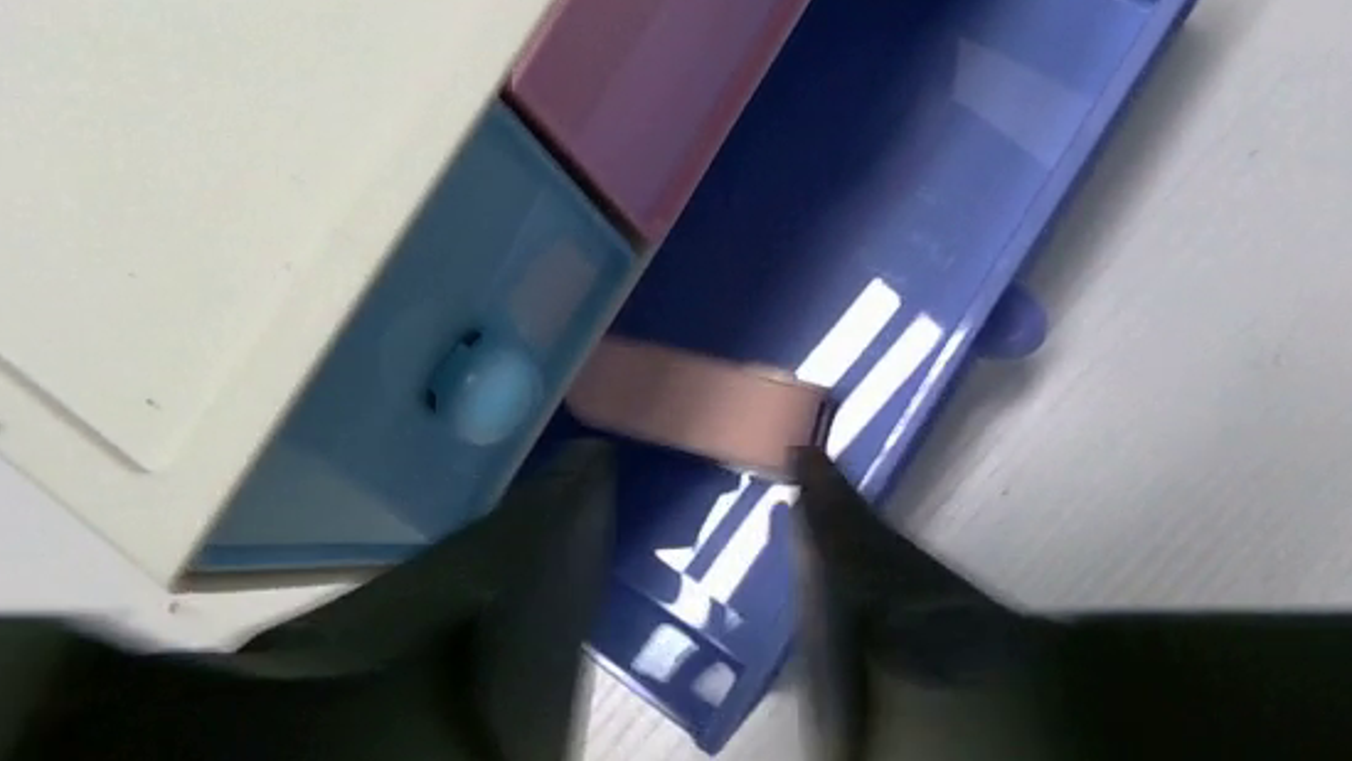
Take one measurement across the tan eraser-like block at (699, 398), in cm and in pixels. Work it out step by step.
Real span ≈ 2.4 cm
Opposite edges: (684, 451), (712, 357)
Span in the image = √((712 - 684)² + (451 - 357)²) = 98 px
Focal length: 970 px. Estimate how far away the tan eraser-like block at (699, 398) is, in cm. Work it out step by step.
Depth = focal length · real span / span in the image = 970 · 2.4 / 98 = 23.8 cm
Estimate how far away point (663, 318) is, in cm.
28.2
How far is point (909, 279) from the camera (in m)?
0.273
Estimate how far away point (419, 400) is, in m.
0.152
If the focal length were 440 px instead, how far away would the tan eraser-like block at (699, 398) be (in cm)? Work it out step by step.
Depth = focal length · real span / span in the image = 440 · 2.4 / 98 = 10.8 cm
